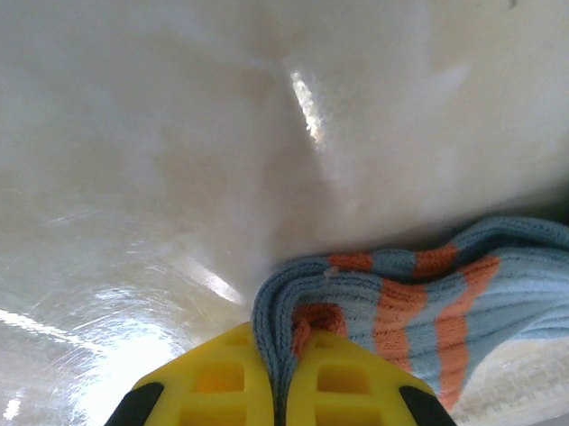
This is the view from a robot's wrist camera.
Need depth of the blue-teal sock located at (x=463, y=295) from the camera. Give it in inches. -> 3.8
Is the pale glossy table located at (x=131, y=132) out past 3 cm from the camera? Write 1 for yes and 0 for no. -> 1
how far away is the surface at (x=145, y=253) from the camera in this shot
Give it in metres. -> 0.069
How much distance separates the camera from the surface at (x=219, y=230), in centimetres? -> 6.9
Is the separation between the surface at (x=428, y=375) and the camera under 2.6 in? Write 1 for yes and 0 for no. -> 0
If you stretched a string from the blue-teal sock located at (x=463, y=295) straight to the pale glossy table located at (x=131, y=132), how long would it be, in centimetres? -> 9.0
